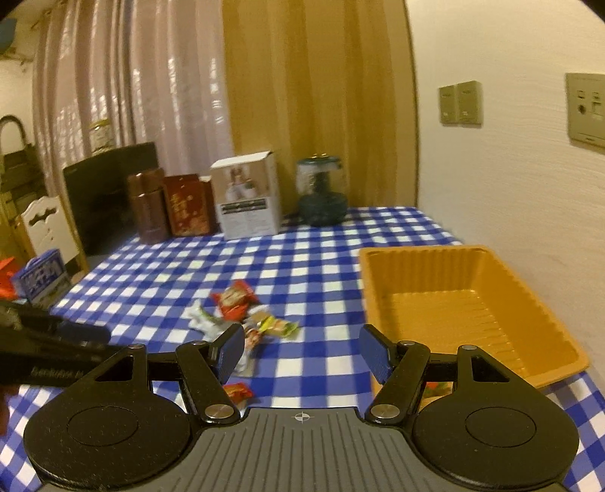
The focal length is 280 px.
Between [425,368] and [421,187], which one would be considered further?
[421,187]

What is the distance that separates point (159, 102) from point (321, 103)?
1.25 m

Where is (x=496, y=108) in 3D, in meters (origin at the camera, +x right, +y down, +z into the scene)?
(0.323, -0.253, 0.332)

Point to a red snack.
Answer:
(435,388)

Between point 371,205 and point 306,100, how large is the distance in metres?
0.34

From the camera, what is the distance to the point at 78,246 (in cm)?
127.6

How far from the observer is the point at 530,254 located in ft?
1.04

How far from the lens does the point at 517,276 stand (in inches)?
11.16

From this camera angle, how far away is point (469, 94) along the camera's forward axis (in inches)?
15.39

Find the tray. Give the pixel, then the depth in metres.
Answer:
(473,302), 0.350 metres

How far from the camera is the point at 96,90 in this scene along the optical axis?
4.016 ft

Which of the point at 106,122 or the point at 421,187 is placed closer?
the point at 421,187

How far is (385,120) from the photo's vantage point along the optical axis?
0.66 meters

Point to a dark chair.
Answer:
(110,192)

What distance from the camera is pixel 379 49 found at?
0.57m

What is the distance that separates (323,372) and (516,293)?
0.26 m

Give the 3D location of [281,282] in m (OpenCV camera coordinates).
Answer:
(-0.031, 0.034, 0.464)

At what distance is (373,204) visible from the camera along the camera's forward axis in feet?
2.53

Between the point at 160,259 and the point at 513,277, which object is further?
the point at 160,259

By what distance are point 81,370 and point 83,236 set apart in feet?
3.59
